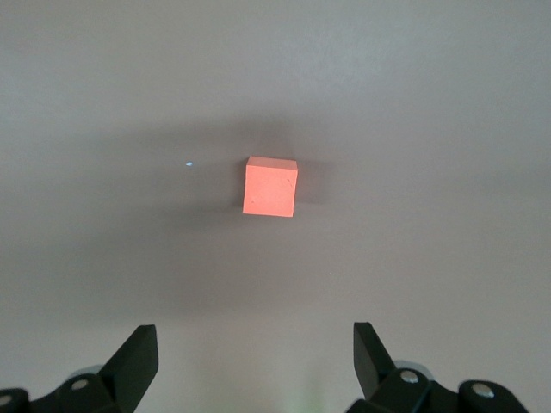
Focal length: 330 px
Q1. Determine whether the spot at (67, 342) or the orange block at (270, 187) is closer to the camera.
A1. the orange block at (270, 187)

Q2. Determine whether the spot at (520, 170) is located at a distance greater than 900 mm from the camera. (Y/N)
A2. N

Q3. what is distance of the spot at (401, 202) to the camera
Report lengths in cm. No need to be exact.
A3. roughly 47 cm

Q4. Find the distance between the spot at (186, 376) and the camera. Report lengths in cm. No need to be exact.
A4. roughly 58 cm

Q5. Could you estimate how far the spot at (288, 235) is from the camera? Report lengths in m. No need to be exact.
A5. roughly 0.49 m

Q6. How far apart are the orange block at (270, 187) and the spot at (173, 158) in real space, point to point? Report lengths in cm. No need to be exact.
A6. roughly 15 cm

